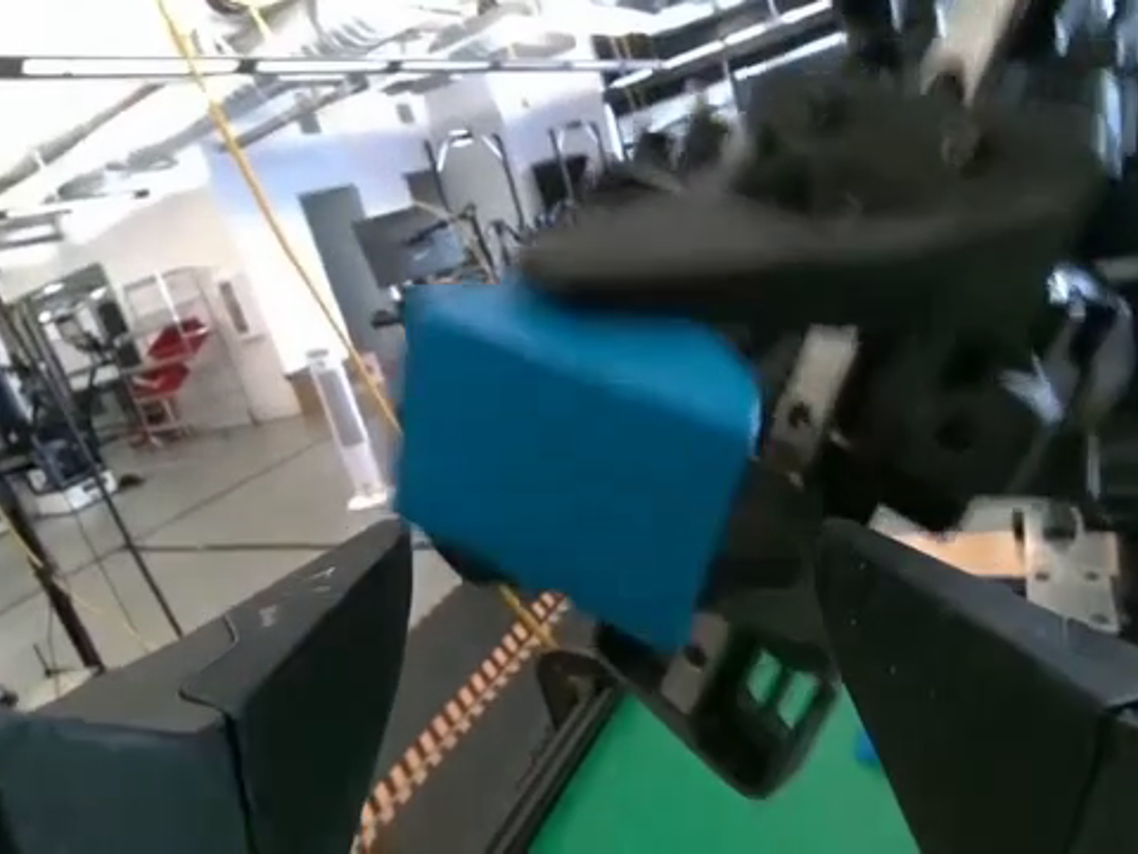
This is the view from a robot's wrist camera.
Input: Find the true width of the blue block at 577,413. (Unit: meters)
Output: 0.038 metres.
